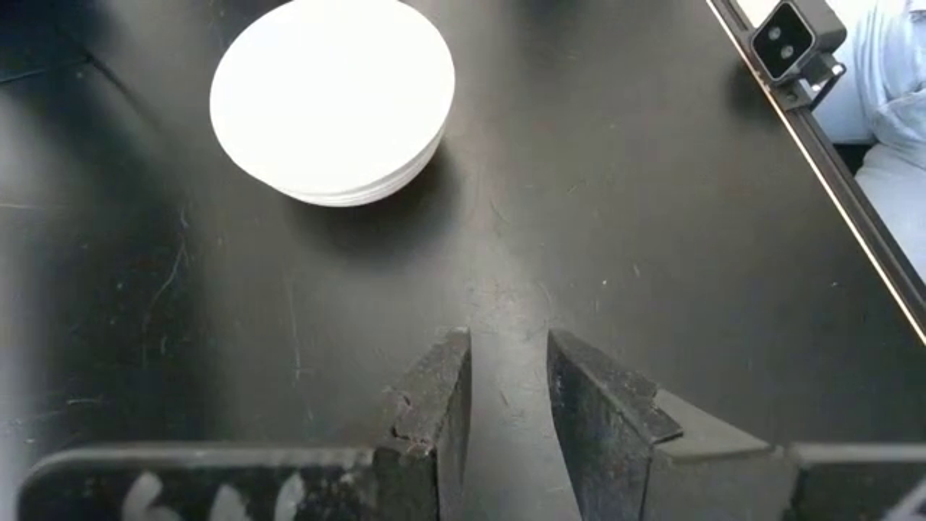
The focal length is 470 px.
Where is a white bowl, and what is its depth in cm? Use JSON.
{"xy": [330, 99], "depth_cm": 30.3}
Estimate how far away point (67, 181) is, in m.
0.344
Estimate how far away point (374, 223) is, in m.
0.331
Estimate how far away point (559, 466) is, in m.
0.280
